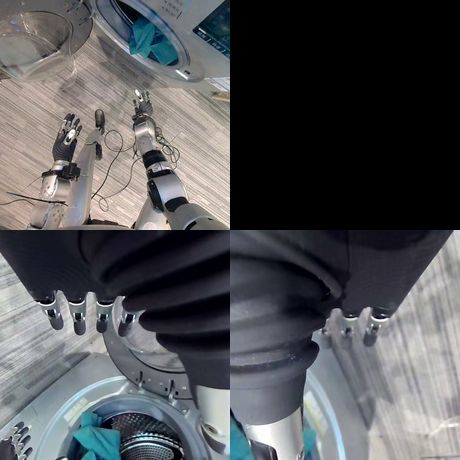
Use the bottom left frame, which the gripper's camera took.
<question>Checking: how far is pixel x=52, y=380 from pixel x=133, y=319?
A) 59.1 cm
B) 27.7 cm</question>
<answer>A</answer>
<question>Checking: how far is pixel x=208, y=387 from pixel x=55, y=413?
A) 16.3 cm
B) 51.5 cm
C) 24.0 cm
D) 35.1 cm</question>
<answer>B</answer>
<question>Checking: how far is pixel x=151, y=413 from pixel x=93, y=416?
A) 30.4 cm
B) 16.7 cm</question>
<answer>B</answer>
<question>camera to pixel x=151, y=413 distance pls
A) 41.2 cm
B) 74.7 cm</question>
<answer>A</answer>
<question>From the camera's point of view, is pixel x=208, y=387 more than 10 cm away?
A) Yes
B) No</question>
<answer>B</answer>
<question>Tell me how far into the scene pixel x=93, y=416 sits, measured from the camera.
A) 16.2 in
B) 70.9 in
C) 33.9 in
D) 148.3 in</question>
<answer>A</answer>
